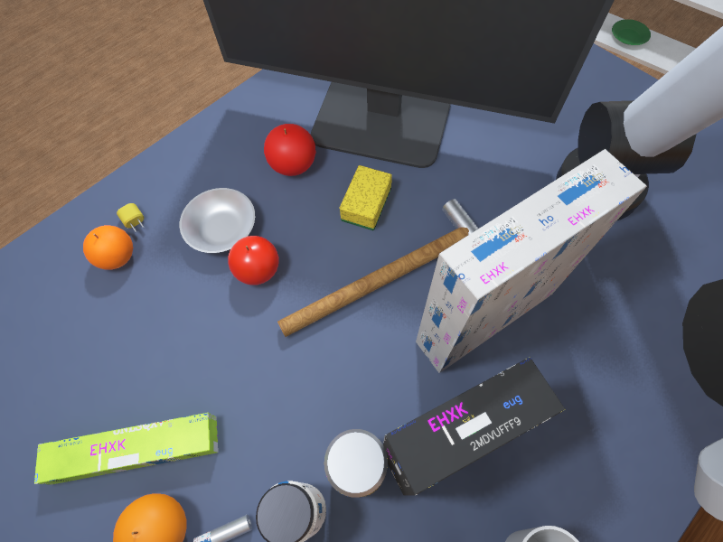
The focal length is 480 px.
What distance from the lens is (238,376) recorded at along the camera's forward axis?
65.7 cm

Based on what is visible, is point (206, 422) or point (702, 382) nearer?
point (702, 382)

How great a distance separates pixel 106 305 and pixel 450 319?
1.684 feet

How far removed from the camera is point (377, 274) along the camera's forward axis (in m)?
0.69

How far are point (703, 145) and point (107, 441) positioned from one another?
1.00m

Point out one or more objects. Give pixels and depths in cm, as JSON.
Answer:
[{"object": "box", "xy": [521, 257], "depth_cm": 42.1}, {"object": "monitor", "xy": [414, 60], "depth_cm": 70.6}, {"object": "can", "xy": [355, 462], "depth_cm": 49.3}]

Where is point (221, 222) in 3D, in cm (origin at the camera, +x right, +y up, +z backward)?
(-22.0, 7.6, -75.7)

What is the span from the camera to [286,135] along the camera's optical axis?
0.74m

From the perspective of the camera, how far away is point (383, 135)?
815 millimetres

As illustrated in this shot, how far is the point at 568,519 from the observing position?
0.57 meters

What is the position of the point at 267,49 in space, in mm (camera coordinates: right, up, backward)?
(-150, 352, -762)

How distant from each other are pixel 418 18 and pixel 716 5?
65.70 inches

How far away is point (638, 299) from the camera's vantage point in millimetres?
689

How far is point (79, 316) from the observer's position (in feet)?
2.30

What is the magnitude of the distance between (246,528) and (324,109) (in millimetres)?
653

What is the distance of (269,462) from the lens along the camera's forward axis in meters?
0.61

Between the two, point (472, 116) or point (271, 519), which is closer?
point (271, 519)

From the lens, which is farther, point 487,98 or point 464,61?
point 487,98
